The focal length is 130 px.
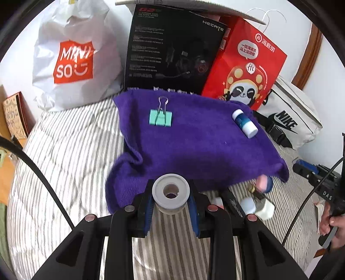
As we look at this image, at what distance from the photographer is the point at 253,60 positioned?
0.24 metres

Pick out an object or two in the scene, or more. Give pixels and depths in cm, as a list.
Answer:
- white Miniso bag (75, 58): 13.9 cm
- blue-and-white bottle (244, 123): 28.9 cm
- black headset box (173, 50): 23.2 cm
- purple towel (194, 146): 23.5 cm
- grey tape roll (171, 193): 10.6 cm
- teal binder clip (161, 117): 24.4 cm

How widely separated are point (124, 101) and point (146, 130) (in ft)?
0.23

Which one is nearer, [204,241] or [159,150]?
[204,241]

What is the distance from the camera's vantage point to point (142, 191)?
14.0 cm

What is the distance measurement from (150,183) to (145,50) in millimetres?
271

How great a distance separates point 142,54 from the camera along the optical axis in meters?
0.23

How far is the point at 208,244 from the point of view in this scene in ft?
0.46

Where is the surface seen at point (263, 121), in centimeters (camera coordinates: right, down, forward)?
(33.0, -9.7, 37.7)

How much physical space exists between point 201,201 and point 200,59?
1.013 ft

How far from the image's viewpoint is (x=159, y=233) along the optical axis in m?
0.14

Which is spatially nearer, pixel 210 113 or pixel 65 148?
pixel 65 148

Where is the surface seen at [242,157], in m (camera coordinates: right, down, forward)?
(0.151, 0.018, 0.248)

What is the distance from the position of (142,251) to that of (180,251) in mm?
46

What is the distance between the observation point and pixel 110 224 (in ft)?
0.21

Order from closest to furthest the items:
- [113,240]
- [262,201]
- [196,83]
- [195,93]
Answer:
[113,240], [262,201], [196,83], [195,93]

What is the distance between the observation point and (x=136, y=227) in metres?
0.06

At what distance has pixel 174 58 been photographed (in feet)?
0.82
